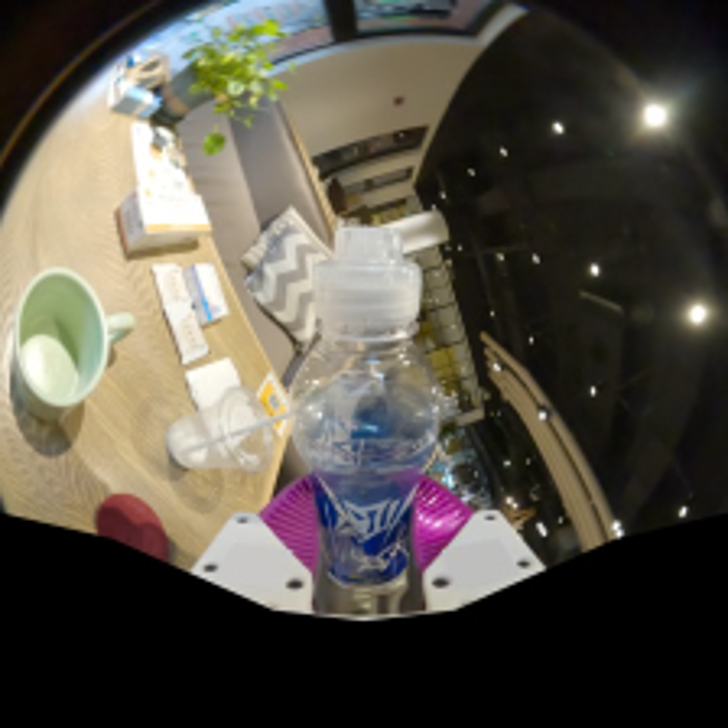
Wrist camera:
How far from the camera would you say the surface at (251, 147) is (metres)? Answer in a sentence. In this image, the depth of the surface at (251, 147) is roughly 1.06 metres.
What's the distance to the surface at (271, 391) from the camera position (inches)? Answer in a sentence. Looking through the camera, the surface at (271, 391) is about 22 inches away.
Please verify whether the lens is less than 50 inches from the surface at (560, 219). No
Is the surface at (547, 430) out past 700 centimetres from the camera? No
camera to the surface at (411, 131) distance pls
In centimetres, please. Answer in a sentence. The camera sees the surface at (411, 131) at a depth of 300 centimetres.
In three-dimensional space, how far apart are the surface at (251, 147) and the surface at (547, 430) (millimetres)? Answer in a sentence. The estimated distance from the surface at (547, 430) to the surface at (251, 147) is 4645 millimetres.
